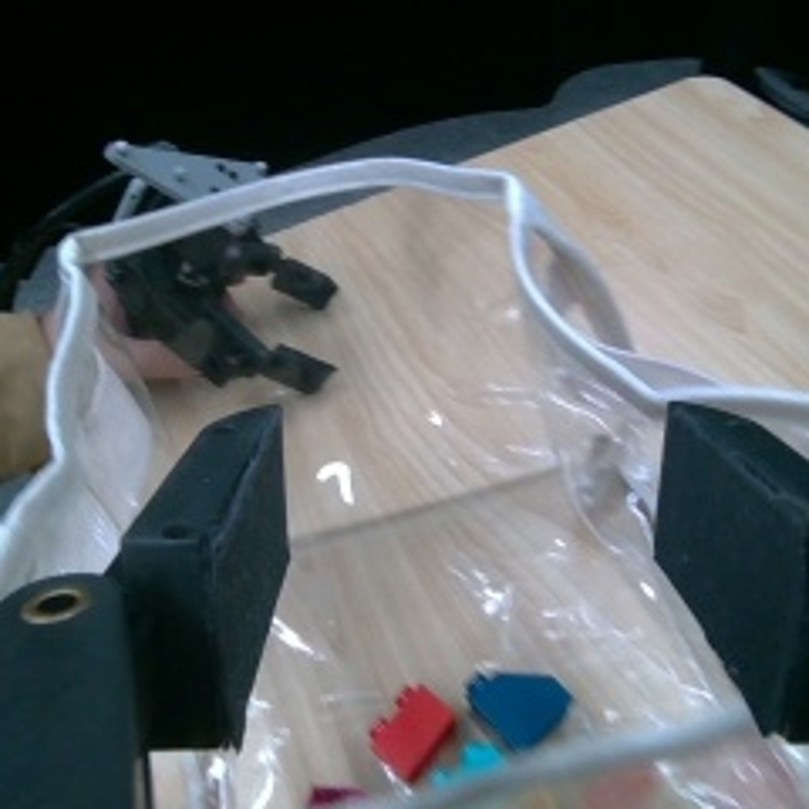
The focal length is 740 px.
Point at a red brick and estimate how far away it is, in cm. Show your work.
Position in the image: (412, 733)
Edges: (386, 765), (438, 699)
Apparent size = sqrt((438 - 386)^2 + (765 - 699)^2) = 84 px
True size: about 3.3 cm
Distance from the camera = focal length * true size / apparent size = 740 * 3.3 / 84 = 29.1 cm
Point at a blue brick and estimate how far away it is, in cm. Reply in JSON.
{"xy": [517, 706], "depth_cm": 28.7}
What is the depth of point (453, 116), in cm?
149.3
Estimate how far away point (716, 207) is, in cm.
50.8
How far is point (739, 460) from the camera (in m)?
0.09
